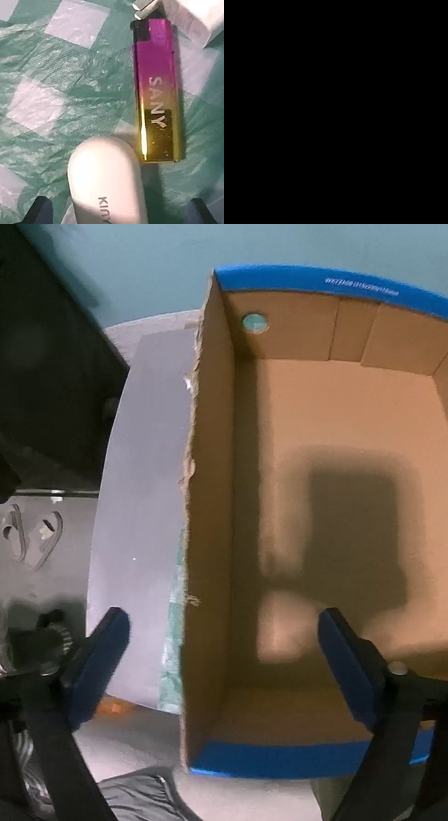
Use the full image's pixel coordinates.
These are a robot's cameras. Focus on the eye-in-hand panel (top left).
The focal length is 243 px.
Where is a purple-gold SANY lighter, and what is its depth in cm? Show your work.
Position in the image: (157, 89)
Opposite edges: (135, 90), (181, 88)
Apparent span = sqrt((181 - 135)**2 + (90 - 88)**2) = 46 px
Real span ~ 2.4 cm
Depth = focal length * real span / apparent span = 243 * 2.4 / 46 = 12.7 cm
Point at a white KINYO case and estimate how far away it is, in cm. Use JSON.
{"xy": [107, 205], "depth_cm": 10.7}
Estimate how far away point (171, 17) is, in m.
0.124
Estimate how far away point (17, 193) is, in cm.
13.7
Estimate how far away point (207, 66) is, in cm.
12.2
